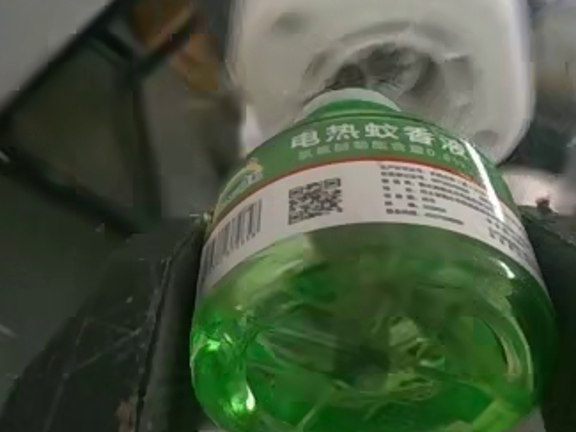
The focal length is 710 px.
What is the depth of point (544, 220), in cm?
8.7
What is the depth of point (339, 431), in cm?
8.7
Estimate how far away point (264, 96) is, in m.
0.13
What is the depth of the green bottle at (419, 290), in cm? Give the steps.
True span ≈ 4.0 cm
Edge pixels: (202, 259), (551, 310)
Span in the image = √((551 - 202)² + (310 - 259)²) = 353 px
Distance = focal length · true span / span in the image = 710 · 4.0 / 353 = 8.0 cm
